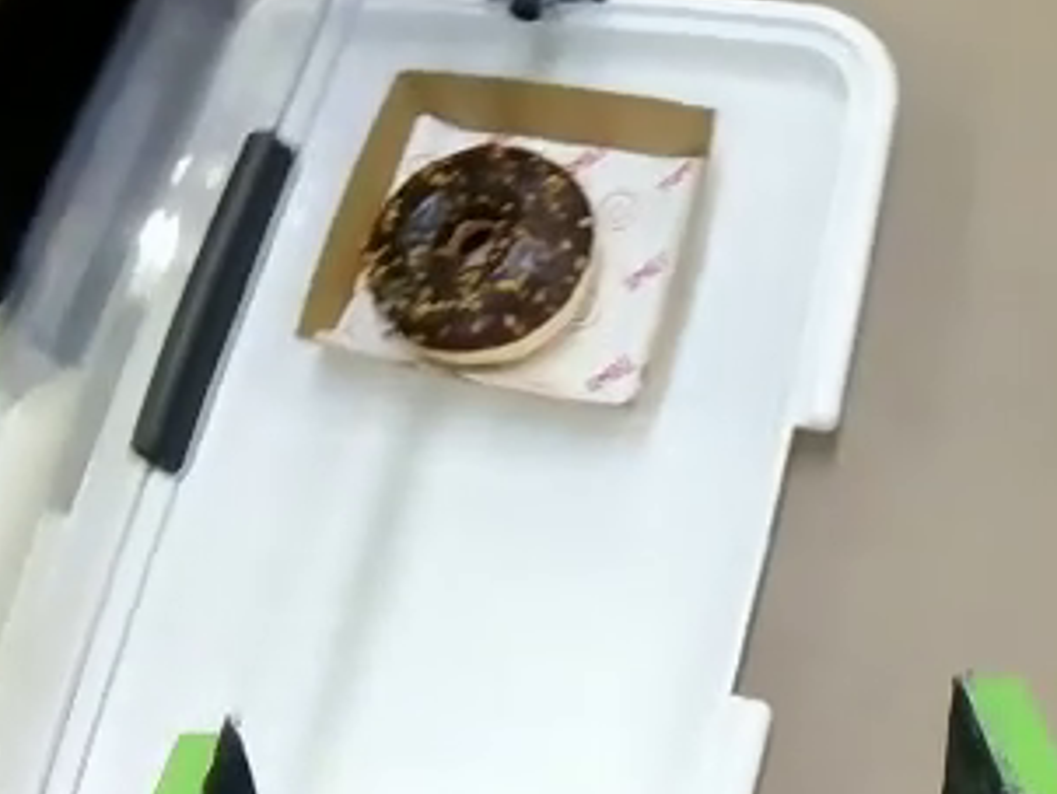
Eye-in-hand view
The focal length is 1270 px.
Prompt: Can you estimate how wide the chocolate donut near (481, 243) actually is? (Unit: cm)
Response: 9.2

